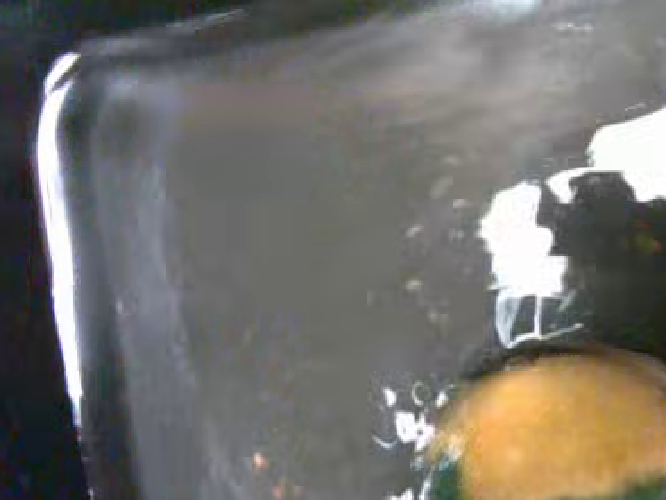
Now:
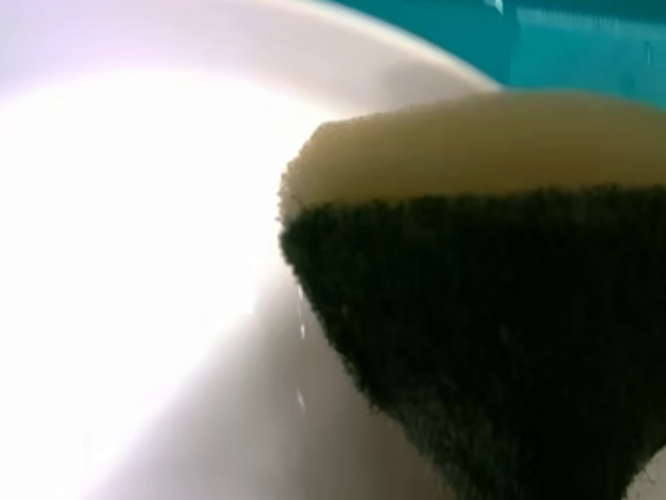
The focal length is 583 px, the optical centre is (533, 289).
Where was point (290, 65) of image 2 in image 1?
out of view
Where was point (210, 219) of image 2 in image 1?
out of view
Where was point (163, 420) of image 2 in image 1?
out of view
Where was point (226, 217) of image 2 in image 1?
out of view
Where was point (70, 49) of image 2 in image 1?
out of view
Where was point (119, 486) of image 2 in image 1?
out of view
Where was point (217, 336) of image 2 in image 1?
out of view
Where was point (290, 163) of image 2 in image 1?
out of view
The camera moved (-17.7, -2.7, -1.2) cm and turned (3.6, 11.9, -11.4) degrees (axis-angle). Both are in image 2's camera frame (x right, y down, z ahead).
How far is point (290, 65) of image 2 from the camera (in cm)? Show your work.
Same point in image 1: out of view, so can't triangulate
Depth ≈ 9.0 cm
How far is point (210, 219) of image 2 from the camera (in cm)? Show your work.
Same point in image 1: out of view, so can't triangulate
Depth ≈ 9.7 cm
